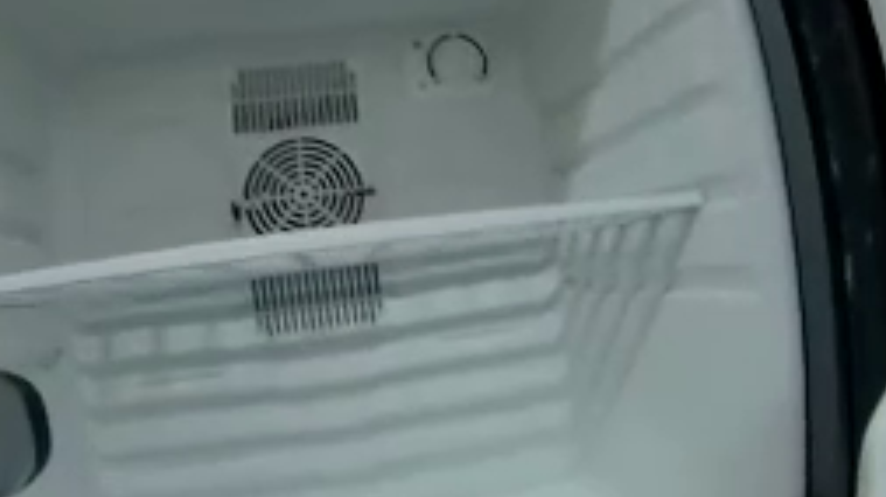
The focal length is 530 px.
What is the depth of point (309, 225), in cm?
37.0
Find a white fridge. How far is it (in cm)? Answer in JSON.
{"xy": [313, 22], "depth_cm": 37.7}
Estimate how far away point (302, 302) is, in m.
0.371
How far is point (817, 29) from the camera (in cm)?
16.4
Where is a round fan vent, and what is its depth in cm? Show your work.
Position in the image: (295, 187)
Endpoints: (243, 185), (365, 185)
Size in the image = 365 - 243 = 122 px
Physical size ~ 8.8 cm
Depth = focal length * physical size / size in the image = 530 * 8.8 / 122 = 38.2 cm
